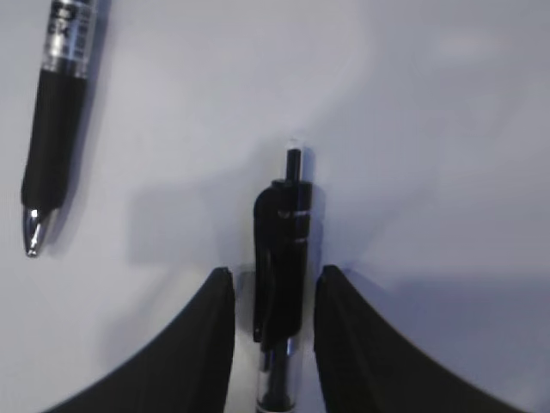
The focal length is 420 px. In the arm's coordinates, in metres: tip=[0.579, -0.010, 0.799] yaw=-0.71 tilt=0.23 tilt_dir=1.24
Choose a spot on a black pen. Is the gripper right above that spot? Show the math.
Black pen: pixel (279, 258)
Going straight down, the gripper lands at: (272, 278)
Offset right in the image ≈ 0.003 m
Offset up in the image ≈ 0.008 m
Image right, in the arm's axes = (cos(yaw), sin(yaw)) = (cos(-0.71), sin(-0.71)) = (0.758, -0.652)
Image up, in the arm's axes = (-sin(yaw), cos(yaw)) = (0.652, 0.758)
Move = offset right × image right + offset up × image up = 0.003 × (0.758, -0.652) + 0.008 × (0.652, 0.758) = (0.007, 0.004) m
Goal = tip + move = (0.579, -0.010) + (0.007, 0.004) = (0.586, -0.006) m
Length of the move = √(0.007² + 0.004²) = 0.008 m
Lined up (within 0.02 m)? 0.008 < 0.02, so yes
